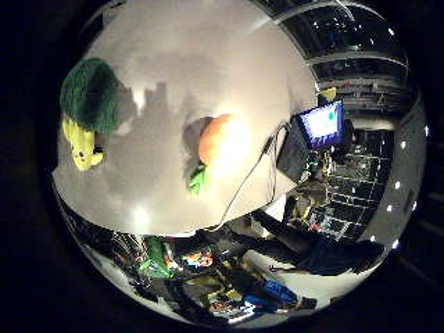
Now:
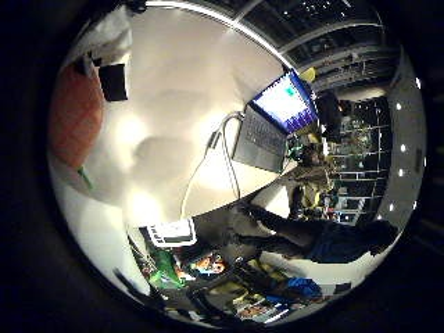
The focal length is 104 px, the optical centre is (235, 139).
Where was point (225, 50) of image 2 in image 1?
[282, 56]
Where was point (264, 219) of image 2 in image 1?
[266, 223]
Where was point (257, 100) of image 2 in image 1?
[303, 115]
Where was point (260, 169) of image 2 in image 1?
[288, 178]
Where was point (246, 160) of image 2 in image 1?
[284, 168]
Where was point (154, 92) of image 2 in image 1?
[226, 79]
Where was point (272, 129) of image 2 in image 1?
[303, 143]
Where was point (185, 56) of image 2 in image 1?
[254, 50]
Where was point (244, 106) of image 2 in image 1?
[291, 117]
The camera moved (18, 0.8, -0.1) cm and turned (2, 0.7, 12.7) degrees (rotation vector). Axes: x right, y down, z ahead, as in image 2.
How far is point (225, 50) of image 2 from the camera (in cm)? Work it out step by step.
Same point in image 1: (282, 56)
Lens distortion: too large to triangulate
Estimated depth ≈ 41.4 cm
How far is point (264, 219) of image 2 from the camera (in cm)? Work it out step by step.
Same point in image 1: (266, 223)
Lens distortion: too large to triangulate
Estimated depth ≈ 73.2 cm
